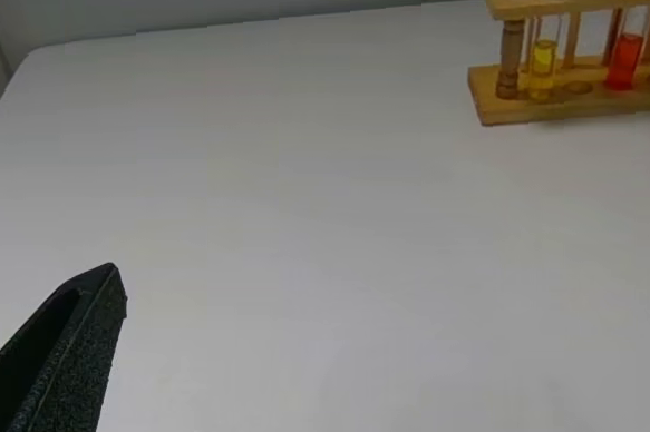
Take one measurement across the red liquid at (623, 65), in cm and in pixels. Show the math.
Real size ≈ 3.6 cm
Opposite edges: (617, 89), (631, 35)
Size in pixels = √((631 - 617)² + (89 - 35)²) = 56 px
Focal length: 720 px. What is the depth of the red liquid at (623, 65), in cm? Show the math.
Depth = focal length × real size / size in pixels = 720 × 3.6 / 56 = 46.3 cm
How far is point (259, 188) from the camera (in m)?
0.485
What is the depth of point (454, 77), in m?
0.559
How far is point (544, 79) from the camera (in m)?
0.515
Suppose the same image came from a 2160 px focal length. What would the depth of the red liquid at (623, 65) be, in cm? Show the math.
Depth = focal length × real size / size in pixels = 2160 × 3.6 / 56 = 138.9 cm
